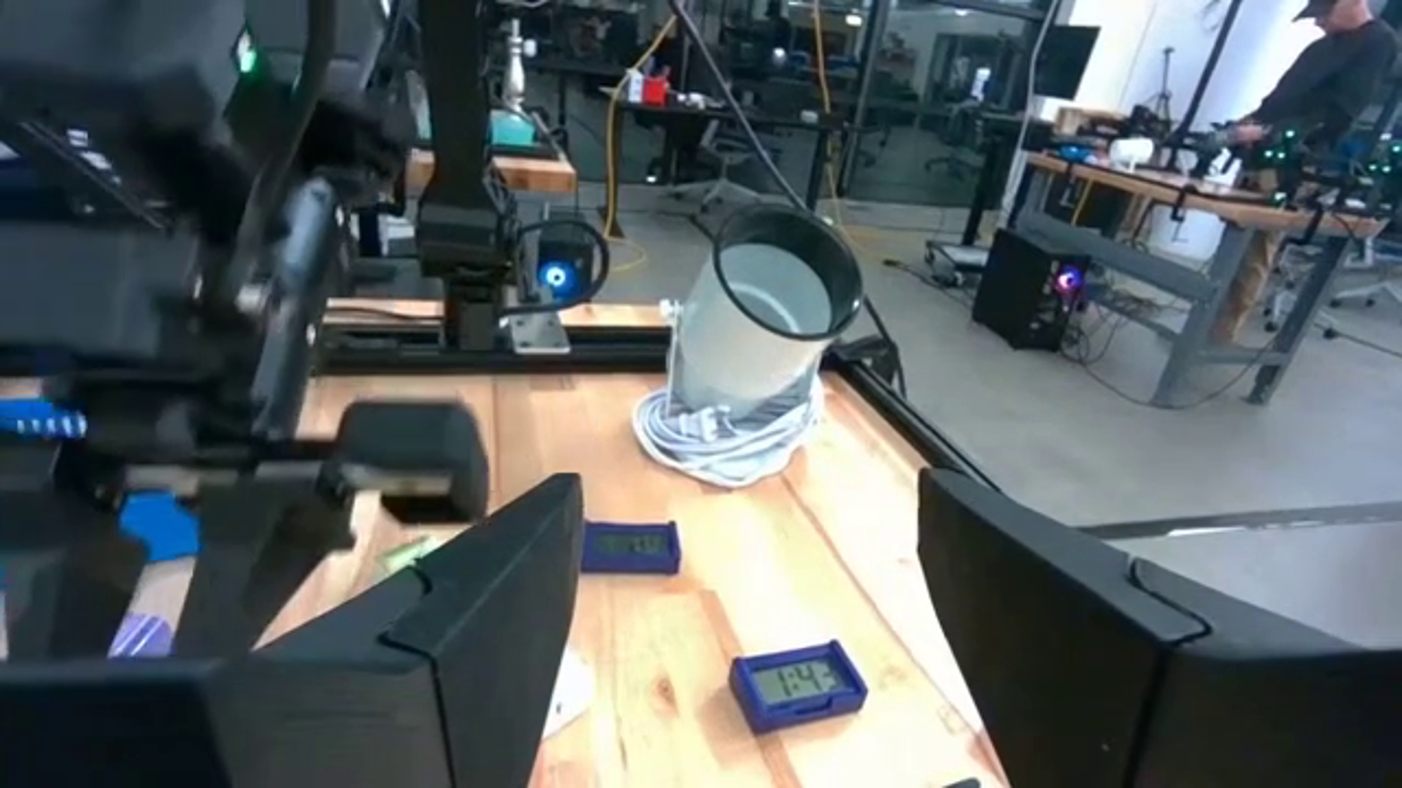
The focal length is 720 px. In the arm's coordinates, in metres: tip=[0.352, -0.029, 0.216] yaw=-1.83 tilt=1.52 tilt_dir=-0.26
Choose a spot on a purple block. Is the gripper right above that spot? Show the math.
Purple block: at (143, 635)
Spot straight below the gripper: below the image
Error right in the image ≈ -0.244 m
Error up in the image ≈ 0.152 m
Image right, in the arm's axes = (cos(yaw), sin(yaw)) = (cos(-1.83), sin(-1.83)) = (-0.256, -0.967)
Image up, in the arm's axes = (-sin(yaw), cos(yaw)) = (0.967, -0.256)
Move = error right * image right + error up * image up = -0.244 * (-0.256, -0.967) + 0.152 * (0.967, -0.256) = (0.209, 0.197) m
New position = tip + move = (0.352, -0.029) + (0.209, 0.197) = (0.561, 0.168) m
Length of the move = sqrt(0.209^2 + 0.197^2) = 0.287 m
Lined up (within 0.02 m)? 0.287 >= 0.02, so no
